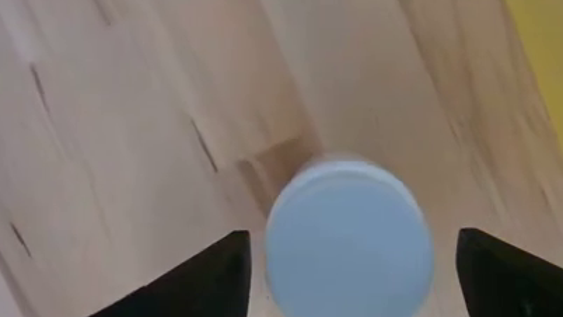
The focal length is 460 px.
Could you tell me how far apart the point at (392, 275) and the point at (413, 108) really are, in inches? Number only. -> 3.2
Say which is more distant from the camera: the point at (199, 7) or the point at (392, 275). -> point at (199, 7)
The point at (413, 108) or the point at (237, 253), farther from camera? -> point at (413, 108)
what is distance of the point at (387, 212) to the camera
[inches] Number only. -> 3.6
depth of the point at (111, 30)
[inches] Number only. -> 6.5
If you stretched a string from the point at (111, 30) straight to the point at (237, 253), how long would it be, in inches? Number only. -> 4.3
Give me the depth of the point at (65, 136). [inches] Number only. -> 6.7
